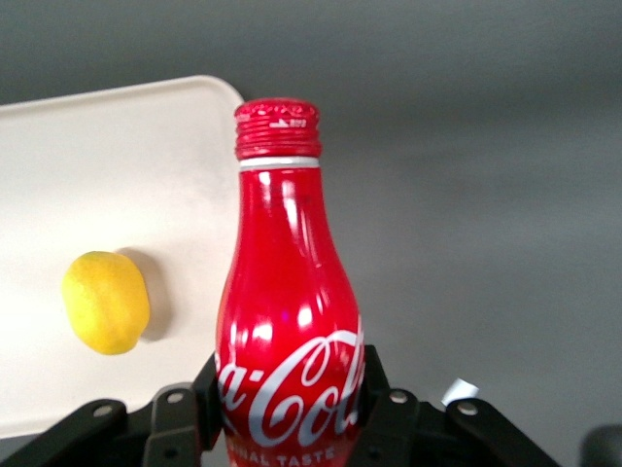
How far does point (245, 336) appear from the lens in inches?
4.22

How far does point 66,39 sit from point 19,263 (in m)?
0.184

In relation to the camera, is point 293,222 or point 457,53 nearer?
point 293,222

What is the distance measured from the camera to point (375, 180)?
0.304 metres

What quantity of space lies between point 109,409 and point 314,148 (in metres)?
0.094

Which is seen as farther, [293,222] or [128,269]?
[128,269]

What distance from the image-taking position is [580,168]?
1.002ft

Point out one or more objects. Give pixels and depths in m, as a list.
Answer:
- yellow lemon (106, 303): 0.266 m
- tray (108, 165): 0.299 m
- bottle (289, 292): 0.106 m

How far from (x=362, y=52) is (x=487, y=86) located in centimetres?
10.3

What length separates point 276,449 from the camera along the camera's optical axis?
4.23 inches

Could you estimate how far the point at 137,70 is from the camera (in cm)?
29.0

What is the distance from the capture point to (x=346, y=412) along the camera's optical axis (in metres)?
0.112

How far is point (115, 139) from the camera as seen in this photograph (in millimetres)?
296

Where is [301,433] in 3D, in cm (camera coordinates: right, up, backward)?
(-0.4, -5.7, -10.7)

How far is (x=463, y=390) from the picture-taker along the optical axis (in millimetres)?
331

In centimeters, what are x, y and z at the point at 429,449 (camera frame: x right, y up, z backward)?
(2.9, -5.5, -9.5)

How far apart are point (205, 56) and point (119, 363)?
26.6 centimetres

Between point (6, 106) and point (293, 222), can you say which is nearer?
point (293, 222)
